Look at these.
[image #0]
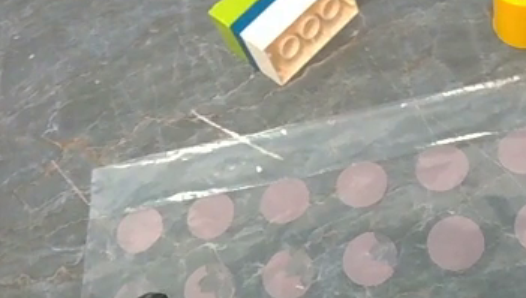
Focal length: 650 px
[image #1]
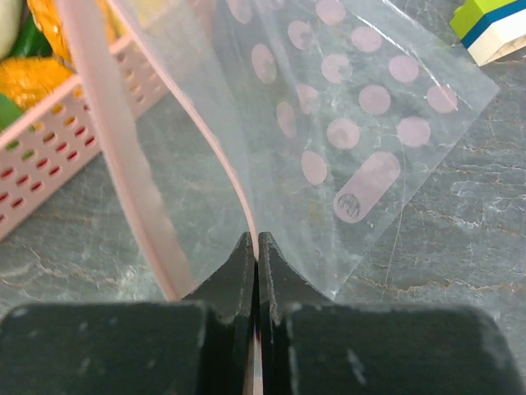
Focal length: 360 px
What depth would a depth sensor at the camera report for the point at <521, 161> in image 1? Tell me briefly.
Close to 11 in.
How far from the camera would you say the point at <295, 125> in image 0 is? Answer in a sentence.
The point at <295, 125> in image 0 sits about 14 in away.
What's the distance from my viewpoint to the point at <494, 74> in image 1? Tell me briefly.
Looks like 12 in.
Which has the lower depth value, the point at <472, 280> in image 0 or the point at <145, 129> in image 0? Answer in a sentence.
The point at <472, 280> in image 0 is closest.
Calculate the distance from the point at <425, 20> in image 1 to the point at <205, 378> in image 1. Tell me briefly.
14 in or so.
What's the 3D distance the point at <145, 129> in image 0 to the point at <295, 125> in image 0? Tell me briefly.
~4 in
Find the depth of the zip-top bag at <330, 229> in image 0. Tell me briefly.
Roughly 12 in.
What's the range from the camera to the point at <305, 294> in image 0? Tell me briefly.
12 in.
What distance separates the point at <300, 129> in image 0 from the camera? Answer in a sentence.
It's about 14 in away.
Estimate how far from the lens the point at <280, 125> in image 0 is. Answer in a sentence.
That's 14 in.
